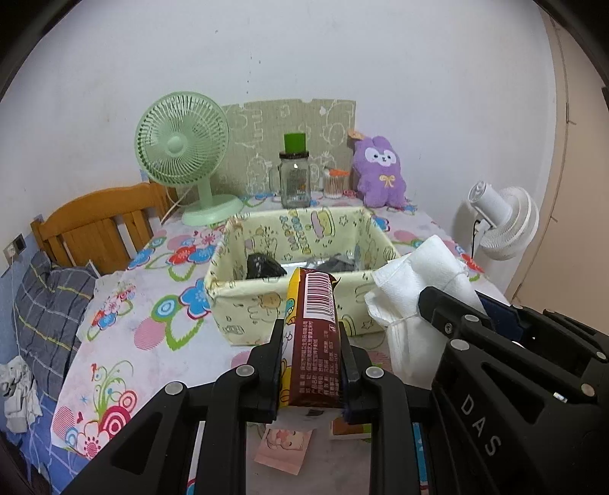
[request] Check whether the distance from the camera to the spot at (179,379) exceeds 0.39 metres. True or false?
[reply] false
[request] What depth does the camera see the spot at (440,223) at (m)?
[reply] 0.803 metres
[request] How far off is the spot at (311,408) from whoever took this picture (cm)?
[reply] 7.0 centimetres
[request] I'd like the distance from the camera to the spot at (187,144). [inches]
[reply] 14.8 inches
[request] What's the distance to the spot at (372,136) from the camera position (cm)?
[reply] 60.9 centimetres
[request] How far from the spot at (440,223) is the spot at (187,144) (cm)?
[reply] 87.7 centimetres
